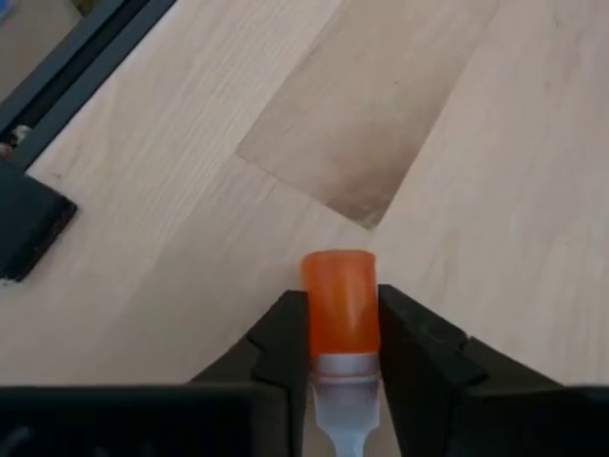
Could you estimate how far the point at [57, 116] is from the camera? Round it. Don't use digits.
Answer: Twelve centimetres.
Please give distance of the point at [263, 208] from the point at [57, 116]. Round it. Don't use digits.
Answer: Seven centimetres.
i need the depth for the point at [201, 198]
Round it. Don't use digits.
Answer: Twelve centimetres.
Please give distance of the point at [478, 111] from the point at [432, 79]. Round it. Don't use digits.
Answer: Two centimetres.
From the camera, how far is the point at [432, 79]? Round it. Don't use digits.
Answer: Thirteen centimetres.
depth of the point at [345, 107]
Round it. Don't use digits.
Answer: Thirteen centimetres.
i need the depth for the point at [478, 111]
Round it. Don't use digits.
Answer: Thirteen centimetres.
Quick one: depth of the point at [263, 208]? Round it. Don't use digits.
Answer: Twelve centimetres.
